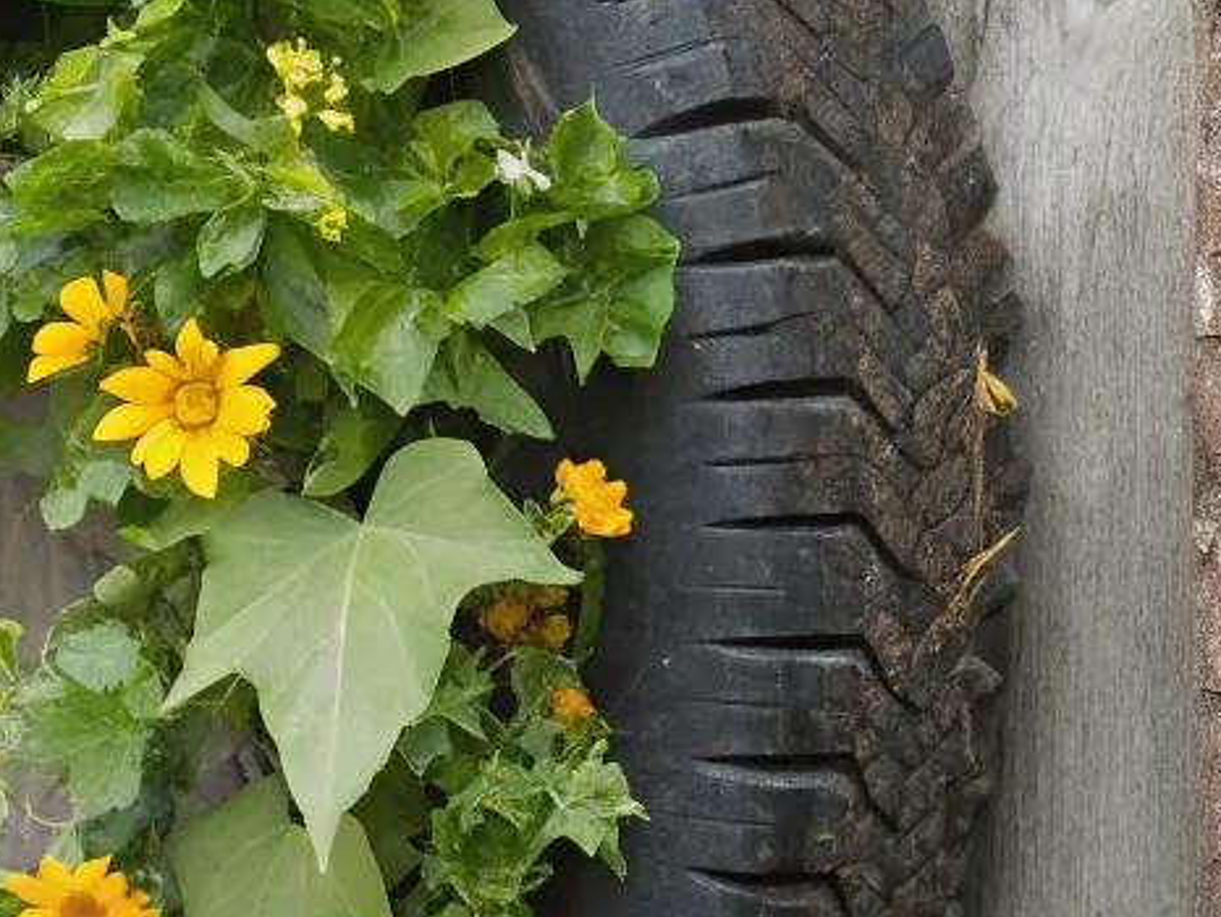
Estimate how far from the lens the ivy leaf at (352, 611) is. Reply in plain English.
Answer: Depth: 166 centimetres.
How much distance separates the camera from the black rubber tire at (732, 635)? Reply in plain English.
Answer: It's 170 centimetres away.
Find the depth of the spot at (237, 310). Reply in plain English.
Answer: The camera is 171 centimetres from the spot at (237, 310).
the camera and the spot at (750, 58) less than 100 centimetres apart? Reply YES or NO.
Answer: NO
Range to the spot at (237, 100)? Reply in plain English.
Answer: Maybe 171 centimetres.
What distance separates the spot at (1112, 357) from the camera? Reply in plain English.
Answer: Estimated at 182 centimetres.
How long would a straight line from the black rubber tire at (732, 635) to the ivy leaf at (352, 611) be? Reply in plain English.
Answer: Estimated: 12 centimetres.
